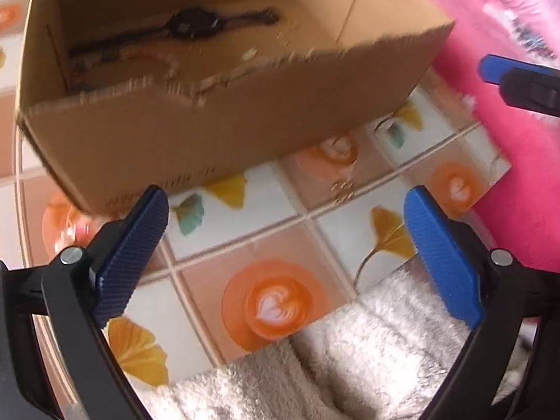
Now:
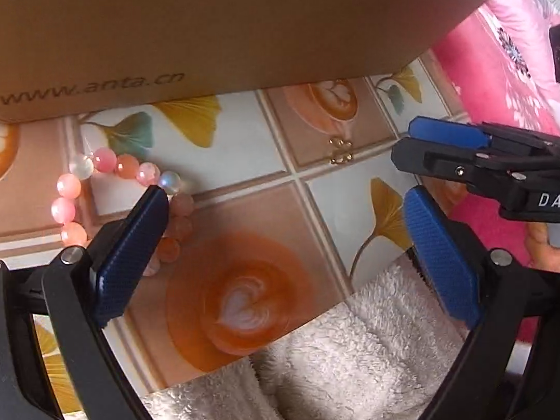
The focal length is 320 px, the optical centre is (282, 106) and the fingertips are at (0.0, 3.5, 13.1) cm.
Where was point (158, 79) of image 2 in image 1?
[200, 172]
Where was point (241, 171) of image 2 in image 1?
[266, 219]
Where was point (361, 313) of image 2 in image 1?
[376, 311]
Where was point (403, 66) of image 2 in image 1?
[402, 103]
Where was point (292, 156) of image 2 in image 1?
[303, 202]
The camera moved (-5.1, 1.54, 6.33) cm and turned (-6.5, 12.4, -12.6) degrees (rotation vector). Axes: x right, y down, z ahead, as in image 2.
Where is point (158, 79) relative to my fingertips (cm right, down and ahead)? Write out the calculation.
Same point in image 1: (200, 172)
Lens distortion: small
Without the rotation = (200, 172) rotated by (6.5, -12.4, 12.6) degrees = (113, 110)
Shift in x = 113 − 158 = -45 px
Pixels from centre = 113 − 282 = -169 px
Depth = (focal length × move right − pixels from centre × move ahead) ÷ shift = (320 × (-5.1) − (-169) × 6.33) ÷ (-45) = (-1632 − (-1069.77)) ÷ (-45) = -562.23 ÷ (-45) = 12.5 cm
Right of the camera ≈ -5.1 cm
Down from the camera ≈ -1.1 cm
From the fingertips = (right, down, depth) − fingertips = (-5.1, -1.1, 12.5) − (0.0, 3.5, 13.1) = (-5.1, -4.6, -0.6) cm
Between the fingers? no
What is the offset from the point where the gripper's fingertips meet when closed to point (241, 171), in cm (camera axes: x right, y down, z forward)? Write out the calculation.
Same point in image 1: (266, 219)
Lens distortion: small
Without the rotation = (266, 219) rotated by (6.5, -12.4, 12.6) degrees = (176, 170)
Shift in x = 176 − 241 = -65 px
Pixels from centre = 176 − 282 = -106 px
Depth = (focal length × move right − pixels from centre × move ahead) ÷ shift = (320 × (-5.1) − (-106) × 6.33) ÷ (-65) = (-1632 − (-670.98)) ÷ (-65) = -961.02 ÷ (-65) = 14.8 cm
Right of the camera = (x − centre x) × depth ÷ focal length = (241 − 282) × 14.8 ÷ 320 = -1.9 cm
Down from the camera = (y − centre y) × depth ÷ focal length = (171 − 106) × 14.8 ÷ 320 = 3.0 cm
From the fingertips = (right, down, depth) − fingertips = (-1.9, 3.0, 14.8) − (0.0, 3.5, 13.1) = (-1.9, -0.5, 1.7) cm
Between the fingers? no
